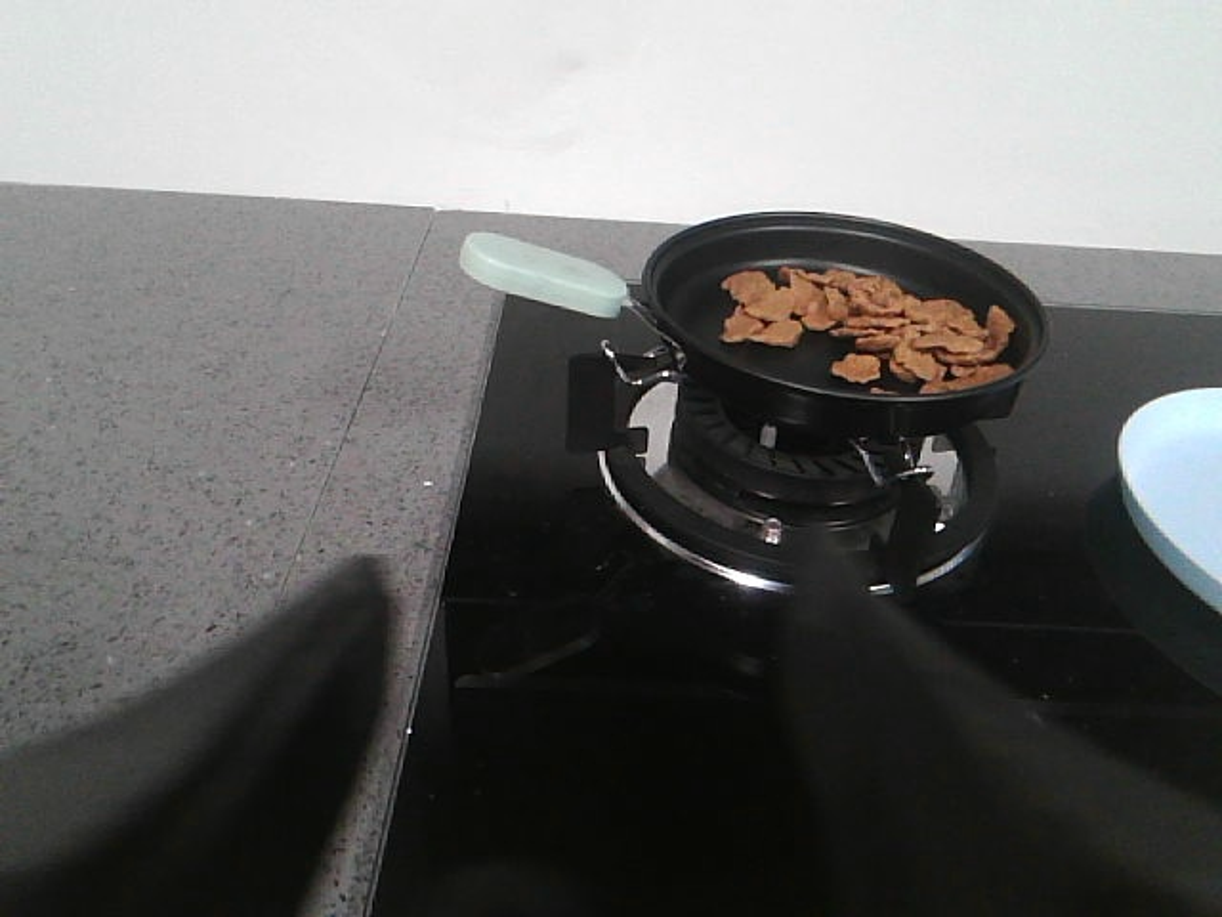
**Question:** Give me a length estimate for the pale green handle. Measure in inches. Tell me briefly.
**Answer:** 2.5 inches, roughly.

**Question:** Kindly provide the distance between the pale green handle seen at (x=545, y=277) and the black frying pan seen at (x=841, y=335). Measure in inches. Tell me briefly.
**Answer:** Estimated: 5.4 inches.

